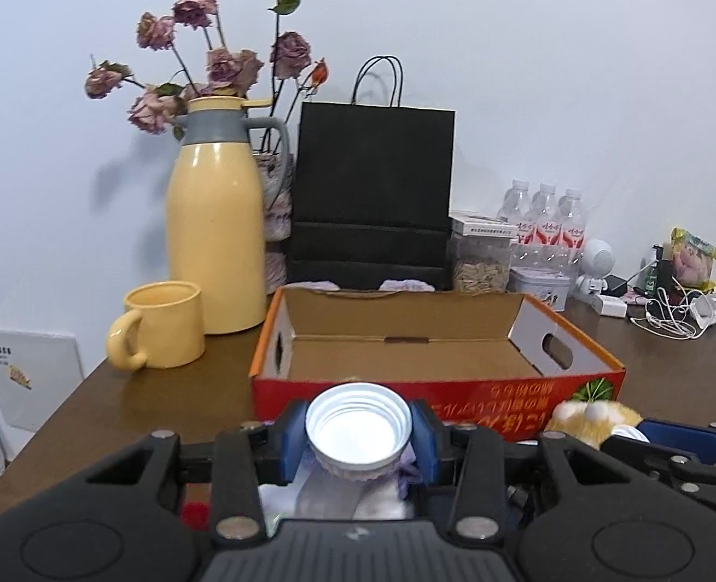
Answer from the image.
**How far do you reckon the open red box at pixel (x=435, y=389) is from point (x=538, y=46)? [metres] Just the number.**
0.751

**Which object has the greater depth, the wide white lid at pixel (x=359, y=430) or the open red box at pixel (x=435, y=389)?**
open red box

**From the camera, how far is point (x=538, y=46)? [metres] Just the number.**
0.661

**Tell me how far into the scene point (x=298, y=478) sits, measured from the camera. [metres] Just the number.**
0.213

